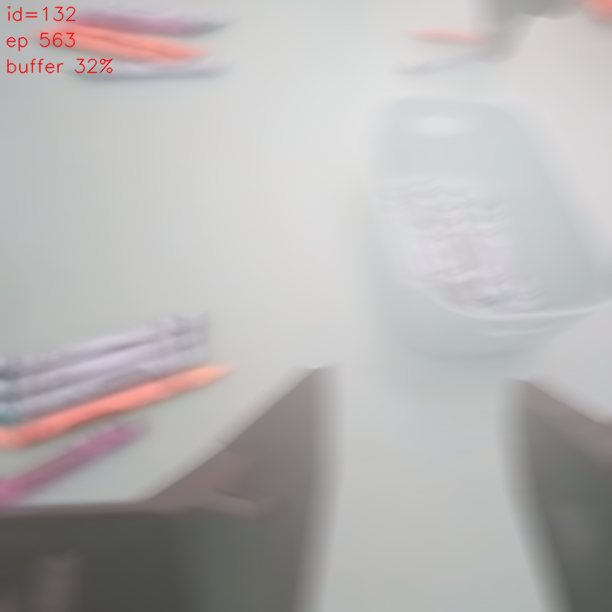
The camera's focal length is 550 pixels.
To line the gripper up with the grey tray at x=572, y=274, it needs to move 9.5 cm to the right.
